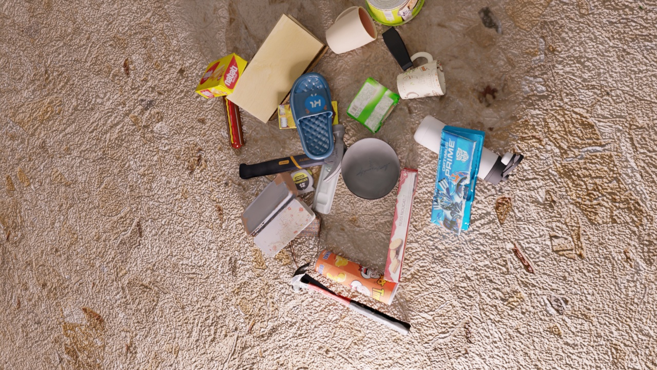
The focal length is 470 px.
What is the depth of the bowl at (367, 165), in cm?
116.3
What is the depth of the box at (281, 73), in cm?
119.2
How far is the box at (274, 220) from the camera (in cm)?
122.7
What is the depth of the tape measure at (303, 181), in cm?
124.7
